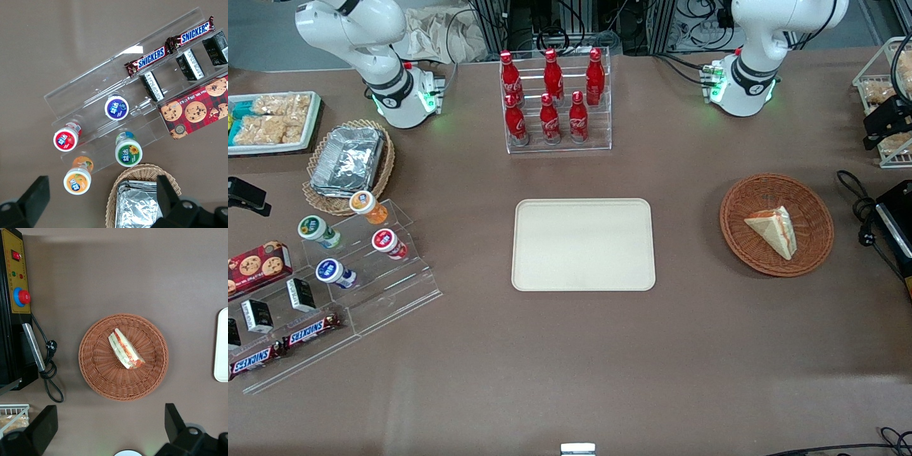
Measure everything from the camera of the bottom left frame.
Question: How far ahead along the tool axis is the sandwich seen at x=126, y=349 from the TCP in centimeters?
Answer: 38.6 centimetres

